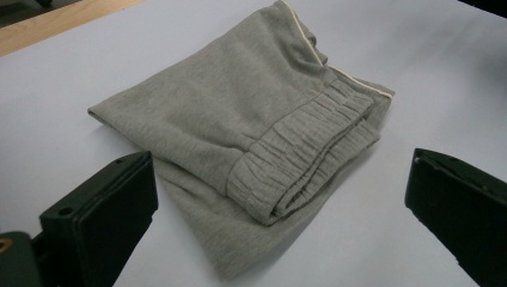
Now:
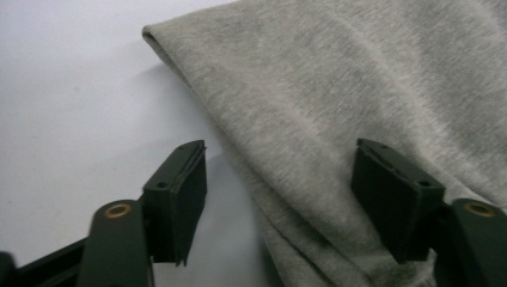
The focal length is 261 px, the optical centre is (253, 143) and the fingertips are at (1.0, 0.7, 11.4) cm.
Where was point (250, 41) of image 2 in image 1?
[144, 101]
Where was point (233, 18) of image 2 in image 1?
[133, 93]
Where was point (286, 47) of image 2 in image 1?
[164, 99]
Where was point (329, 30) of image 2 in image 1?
[183, 86]
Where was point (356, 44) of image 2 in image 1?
[196, 90]
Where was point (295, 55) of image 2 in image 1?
[168, 102]
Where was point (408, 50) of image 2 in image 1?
[224, 86]
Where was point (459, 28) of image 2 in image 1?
[242, 71]
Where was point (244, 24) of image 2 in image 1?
[139, 95]
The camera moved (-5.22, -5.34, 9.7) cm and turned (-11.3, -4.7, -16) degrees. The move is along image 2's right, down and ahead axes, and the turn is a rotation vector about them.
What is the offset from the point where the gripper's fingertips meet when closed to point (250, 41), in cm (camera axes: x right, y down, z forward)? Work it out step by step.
In image 1: (144, 101)
Lens distortion: small
With the camera's turn undone = (144, 101) rotated by (11.3, 4.7, 16) degrees = (186, 21)
Disparity in x = 186 - 250 = -64 px
Pixels from centre = 186 - 253 = -67 px
Depth = (focal length · move right - pixels from centre · move ahead) / disparity = (261 · (-5.22) - (-67) · 9.7) / (-64) = (-1362.42 - (-649.9)) / (-64) = -712.52 / (-64) = 11.1 cm
Right of the camera = (x - centre x) · depth / focal length = (250 - 253) · 11.1 / 261 = -0.1 cm
Down from the camera = (y - centre y) · depth / focal length = (41 - 143) · 11.1 / 261 = -4.3 cm
Offset = (right, down, depth) - fingertips = (-0.1, -4.3, 11.1) - (1.0, 0.7, 11.4) = (-1.1, -5.0, -0.3) cm
Is that point where the fingertips would close? no
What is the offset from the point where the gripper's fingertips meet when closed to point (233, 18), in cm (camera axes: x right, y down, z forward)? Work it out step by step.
In image 1: (133, 93)
Lens distortion: small
With the camera's turn undone = (133, 93) rotated by (11.3, 4.7, 16) degrees = (177, 10)
Disparity in x = 177 - 233 = -56 px
Pixels from centre = 177 - 253 = -76 px
Depth = (focal length · move right - pixels from centre · move ahead) / disparity = (261 · (-5.22) - (-76) · 9.7) / (-56) = (-1362.42 - (-737.2)) / (-56) = -625.22 / (-56) = 11.2 cm
Right of the camera = (x - centre x) · depth / focal length = (233 - 253) · 11.2 / 261 = -0.9 cm
Down from the camera = (y - centre y) · depth / focal length = (18 - 143) · 11.2 / 261 = -5.4 cm
Offset = (right, down, depth) - fingertips = (-0.9, -5.4, 11.2) - (1.0, 0.7, 11.4) = (-1.9, -6.1, -0.2) cm
Is that point where the fingertips would close? no
